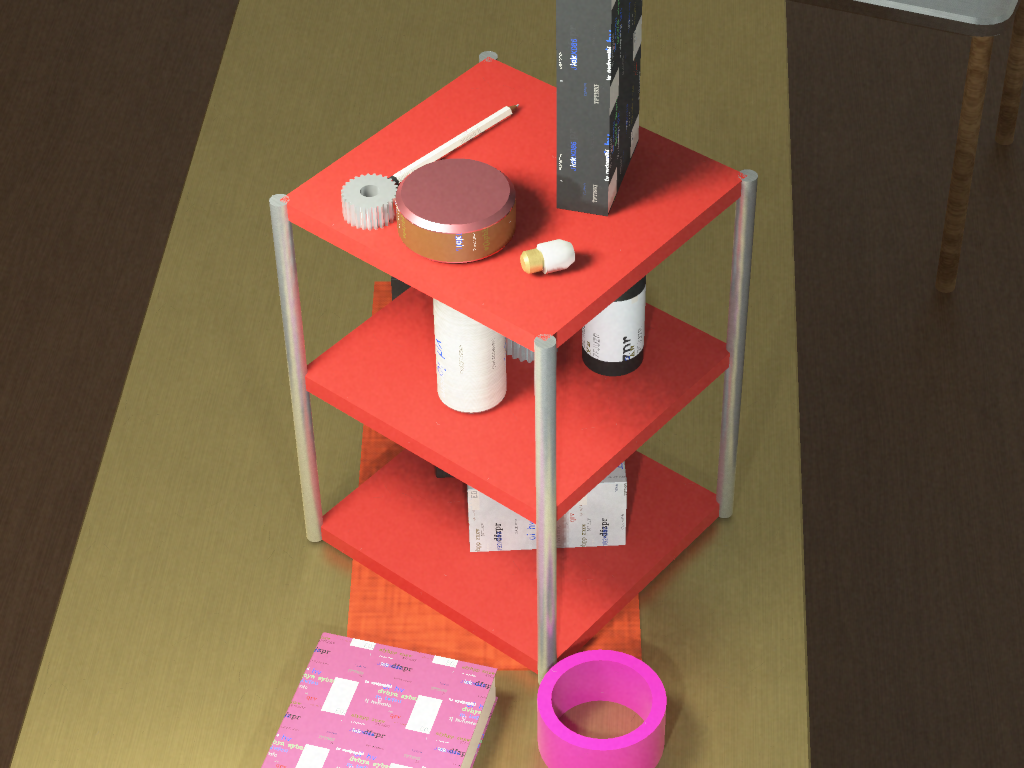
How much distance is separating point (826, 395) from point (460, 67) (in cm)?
88.4

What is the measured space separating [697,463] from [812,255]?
1.38 meters

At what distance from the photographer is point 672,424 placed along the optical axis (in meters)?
1.95

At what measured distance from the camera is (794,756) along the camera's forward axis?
168.1cm

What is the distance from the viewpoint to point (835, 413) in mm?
2991

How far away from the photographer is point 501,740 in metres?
1.70

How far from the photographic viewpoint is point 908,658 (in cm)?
267.1

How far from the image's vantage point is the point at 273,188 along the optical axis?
87.17 inches

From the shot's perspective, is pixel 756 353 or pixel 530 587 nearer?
pixel 530 587

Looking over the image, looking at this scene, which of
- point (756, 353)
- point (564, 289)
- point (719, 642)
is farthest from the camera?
point (756, 353)

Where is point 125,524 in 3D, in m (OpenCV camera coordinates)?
(-0.326, 0.119, 1.872)

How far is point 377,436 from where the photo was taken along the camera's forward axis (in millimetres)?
1943

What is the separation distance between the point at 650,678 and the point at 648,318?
291mm

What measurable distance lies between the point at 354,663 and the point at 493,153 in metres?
0.41

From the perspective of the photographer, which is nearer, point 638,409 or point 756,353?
point 638,409

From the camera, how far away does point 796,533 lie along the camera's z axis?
6.079ft

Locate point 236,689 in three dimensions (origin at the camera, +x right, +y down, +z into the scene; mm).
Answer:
(-216, 239, 1737)
